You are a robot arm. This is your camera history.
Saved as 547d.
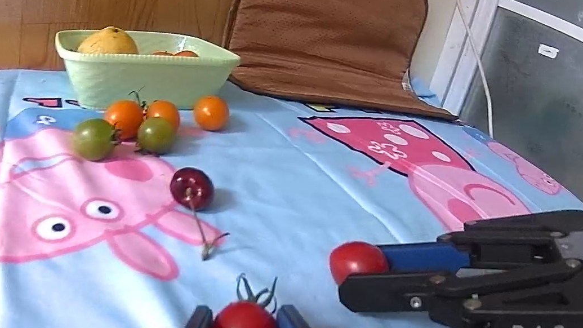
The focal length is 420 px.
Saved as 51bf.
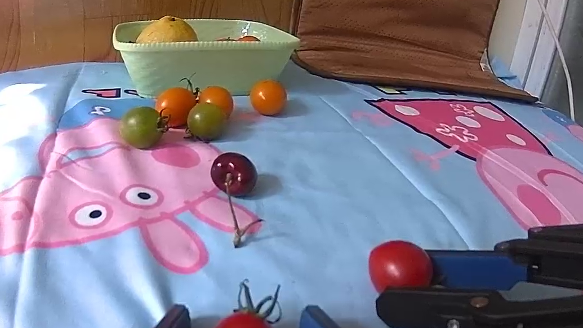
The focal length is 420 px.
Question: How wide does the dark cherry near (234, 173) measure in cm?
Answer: A grasp on the dark cherry near (234, 173) requires a jaw opening of about 2.7 cm.

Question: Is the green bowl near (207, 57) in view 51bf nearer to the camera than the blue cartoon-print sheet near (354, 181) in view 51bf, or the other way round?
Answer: Of the blue cartoon-print sheet near (354, 181) in view 51bf and the green bowl near (207, 57) in view 51bf, the one in front from the camera's view is the blue cartoon-print sheet.

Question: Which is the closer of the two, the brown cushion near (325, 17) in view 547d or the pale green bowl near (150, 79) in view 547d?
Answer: Between the brown cushion near (325, 17) in view 547d and the pale green bowl near (150, 79) in view 547d, the lens is nearest to the pale green bowl.

